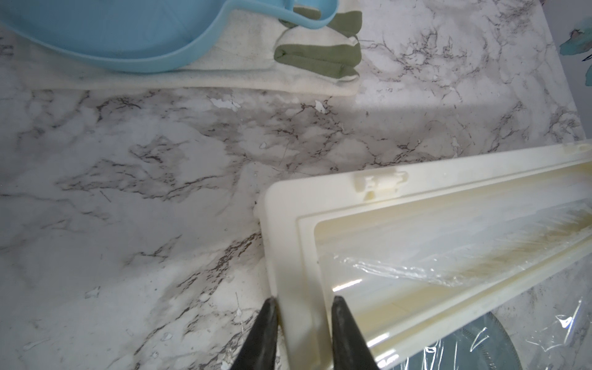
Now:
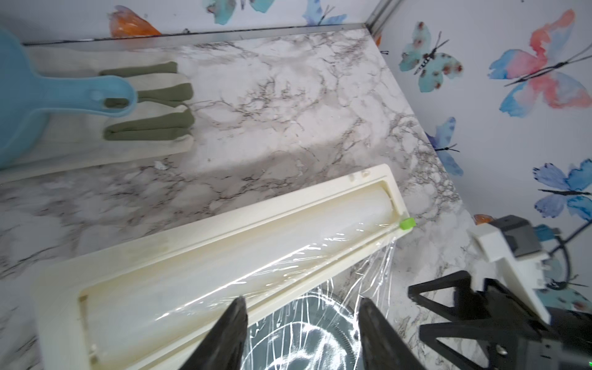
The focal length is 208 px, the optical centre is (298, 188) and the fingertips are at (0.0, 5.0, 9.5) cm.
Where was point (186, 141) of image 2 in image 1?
[354, 83]
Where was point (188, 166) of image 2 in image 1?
[347, 115]
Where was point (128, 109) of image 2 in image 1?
[322, 22]
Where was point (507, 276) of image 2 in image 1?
out of view
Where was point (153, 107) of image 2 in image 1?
[324, 33]
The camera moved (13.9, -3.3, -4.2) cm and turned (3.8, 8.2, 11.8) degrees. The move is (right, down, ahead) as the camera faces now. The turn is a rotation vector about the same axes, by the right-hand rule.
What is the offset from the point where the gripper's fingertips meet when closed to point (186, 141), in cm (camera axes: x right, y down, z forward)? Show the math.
Same point in image 1: (354, 83)
Lens distortion: small
With the camera's turn undone = (354, 83) rotated by (-3.8, -8.2, -11.8) degrees = (302, 96)
Shift in x = 302 - 186 = 116 px
Pixels from centre = 302 - 298 = 4 px
Depth = (focal length × move right - pixels from centre × move ahead) / shift = (208 × 13.9 - 4 × (-4.2)) / 116 = (2891.2 - (-16.8)) / 116 = 2908 / 116 = 25.1 cm
Right of the camera ≈ -13.7 cm
Down from the camera ≈ -5.3 cm
From the fingertips = (right, down, depth) - fingertips = (-13.7, -5.3, 25.1) - (0.0, 5.0, 9.5) = (-13.7, -10.3, 15.6) cm
Is that point where the fingertips would close? no
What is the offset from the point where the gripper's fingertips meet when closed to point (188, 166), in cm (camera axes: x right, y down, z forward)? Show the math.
Same point in image 1: (347, 115)
Lens distortion: small
With the camera's turn undone = (347, 115) rotated by (-3.8, -8.2, -11.8) degrees = (302, 126)
Shift in x = 302 - 188 = 114 px
Pixels from centre = 302 - 298 = 4 px
Depth = (focal length × move right - pixels from centre × move ahead) / shift = (208 × 13.9 - 4 × (-4.2)) / 114 = (2891.2 - (-16.8)) / 114 = 2908 / 114 = 25.5 cm
Right of the camera = (x - centre x) × depth / focal length = (188 - 298) × 25.5 / 208 = -13.5 cm
Down from the camera = (y - centre y) × depth / focal length = (166 - 188) × 25.5 / 208 = -2.7 cm
From the fingertips = (right, down, depth) - fingertips = (-13.5, -2.7, 25.5) - (0.0, 5.0, 9.5) = (-13.5, -7.7, 16.0) cm
Is that point where the fingertips would close? no
